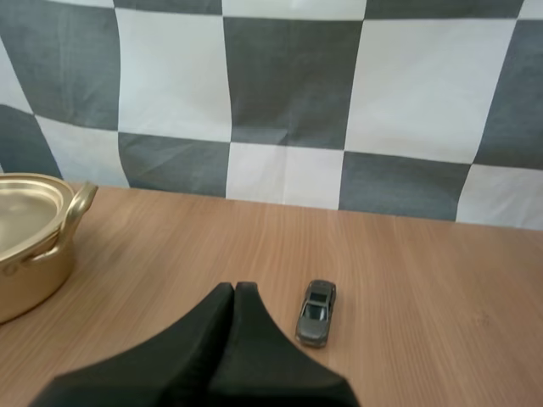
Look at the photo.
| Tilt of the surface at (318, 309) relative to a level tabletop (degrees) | 21 |
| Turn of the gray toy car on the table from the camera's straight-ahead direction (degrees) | 16 |
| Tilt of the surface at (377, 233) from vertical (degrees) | 90 |
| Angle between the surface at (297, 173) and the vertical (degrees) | 21 |
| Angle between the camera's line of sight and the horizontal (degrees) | 30 |
